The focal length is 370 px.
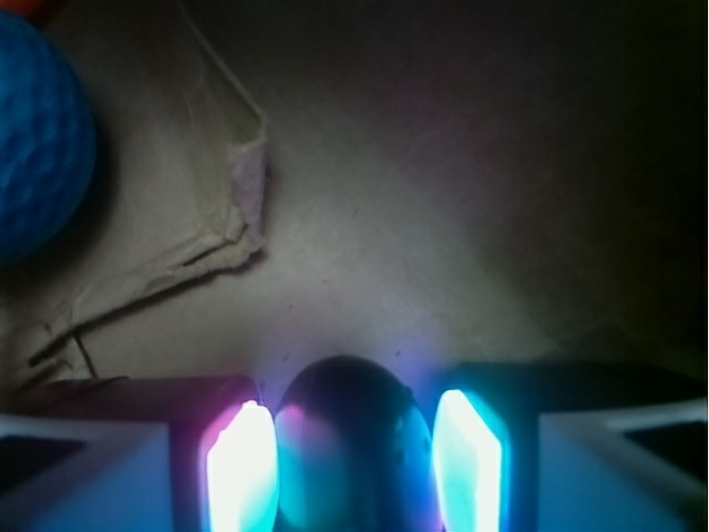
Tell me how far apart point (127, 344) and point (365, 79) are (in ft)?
0.23

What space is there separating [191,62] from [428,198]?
0.179 feet

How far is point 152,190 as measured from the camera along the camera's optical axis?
0.07 meters

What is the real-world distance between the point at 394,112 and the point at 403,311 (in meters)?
0.04

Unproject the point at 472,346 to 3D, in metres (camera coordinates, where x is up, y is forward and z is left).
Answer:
(-0.014, 0.069, -0.026)

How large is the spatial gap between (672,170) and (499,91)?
4.1cm

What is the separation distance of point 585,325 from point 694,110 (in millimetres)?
56

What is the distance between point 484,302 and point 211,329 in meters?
0.05

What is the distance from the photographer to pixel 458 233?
2.79 inches

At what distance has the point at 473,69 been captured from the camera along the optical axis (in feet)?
0.24

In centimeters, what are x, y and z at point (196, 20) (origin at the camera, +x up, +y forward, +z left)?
(5.1, 7.1, 2.9)

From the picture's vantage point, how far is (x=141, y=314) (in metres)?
0.07

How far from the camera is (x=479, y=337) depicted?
0.226ft

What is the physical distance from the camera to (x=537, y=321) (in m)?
0.07

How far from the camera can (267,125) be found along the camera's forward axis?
0.07m

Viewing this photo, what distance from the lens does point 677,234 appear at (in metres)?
0.07

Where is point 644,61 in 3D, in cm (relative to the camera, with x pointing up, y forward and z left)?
(4.6, 7.2, -6.8)

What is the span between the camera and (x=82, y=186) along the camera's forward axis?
63 millimetres
